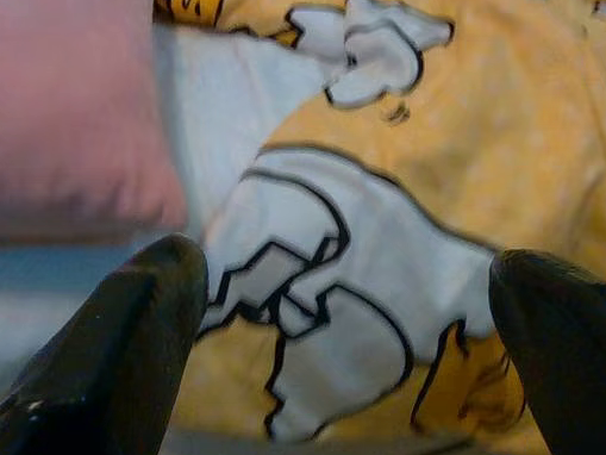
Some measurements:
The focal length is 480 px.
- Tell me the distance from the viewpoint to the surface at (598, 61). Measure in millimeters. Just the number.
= 377
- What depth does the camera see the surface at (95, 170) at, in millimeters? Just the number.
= 235
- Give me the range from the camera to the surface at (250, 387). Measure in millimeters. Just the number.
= 302
